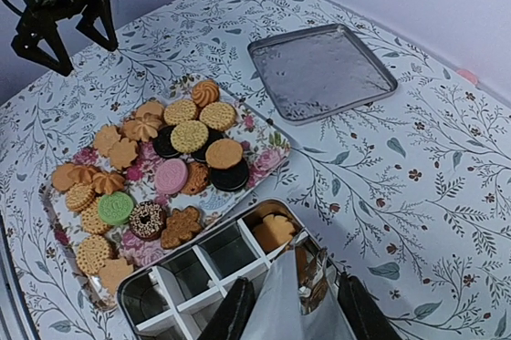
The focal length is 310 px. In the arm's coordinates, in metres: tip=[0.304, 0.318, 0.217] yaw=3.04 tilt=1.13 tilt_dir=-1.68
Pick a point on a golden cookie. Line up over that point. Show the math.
Golden cookie: pixel (220, 115)
Going straight down, the gripper lands at: (296, 327)
Error right in the image: about -0.094 m
Error up in the image: about 0.250 m
Image right, in the arm's axes = (cos(yaw), sin(yaw)) = (cos(3.04), sin(3.04)) = (-0.995, 0.101)
Image up, in the arm's axes = (-sin(yaw), cos(yaw)) = (-0.101, -0.995)
Move = error right * image right + error up * image up = -0.094 * (-0.995, 0.101) + 0.250 * (-0.101, -0.995) = (0.068, -0.258) m
Goal = tip + move = (0.304, 0.318) + (0.068, -0.258) = (0.372, 0.060) m
Length of the move = sqrt(0.068^2 + (-0.258)^2) = 0.267 m
Lined up before moving (within 0.02 m)? 0.267 >= 0.02, so no
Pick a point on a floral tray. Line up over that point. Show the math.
Floral tray: pixel (266, 147)
Going straight down, the gripper lands at: (296, 327)
Error right in the image: about -0.032 m
Error up in the image: about 0.208 m
Image right, in the arm's axes = (cos(yaw), sin(yaw)) = (cos(3.04), sin(3.04)) = (-0.995, 0.101)
Image up, in the arm's axes = (-sin(yaw), cos(yaw)) = (-0.101, -0.995)
Move = error right * image right + error up * image up = -0.032 * (-0.995, 0.101) + 0.208 * (-0.101, -0.995) = (0.011, -0.210) m
Goal = tip + move = (0.304, 0.318) + (0.011, -0.210) = (0.315, 0.108) m
Length of the move = sqrt(0.011^2 + (-0.210)^2) = 0.210 m
Lined up before moving (within 0.02 m)? 0.210 >= 0.02, so no
